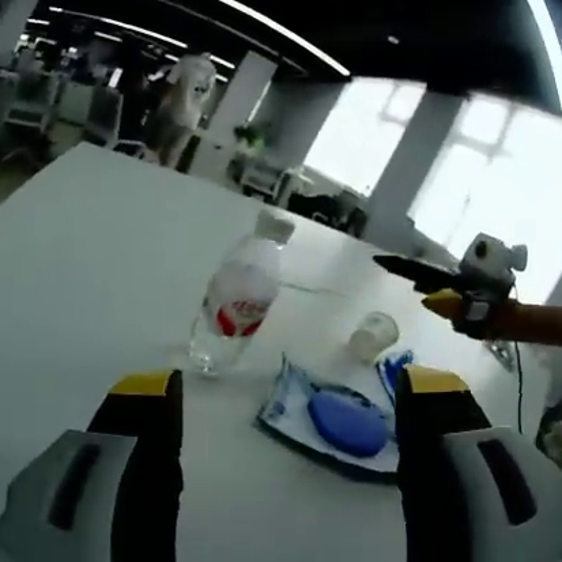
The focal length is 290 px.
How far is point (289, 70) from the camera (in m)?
5.13
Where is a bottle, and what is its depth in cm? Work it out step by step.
Location: (245, 282)
Opposite edges: (211, 278), (269, 308)
Span in pixels = sqrt((269 - 211)**2 + (308 - 278)**2) = 65 px
Actual span ~ 5.7 cm
Depth = focal length * actual span / span in pixels = 290 * 5.7 / 65 = 25.4 cm
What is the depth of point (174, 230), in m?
0.54
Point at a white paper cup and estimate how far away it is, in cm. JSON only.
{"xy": [376, 332], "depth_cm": 42.4}
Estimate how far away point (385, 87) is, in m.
3.51
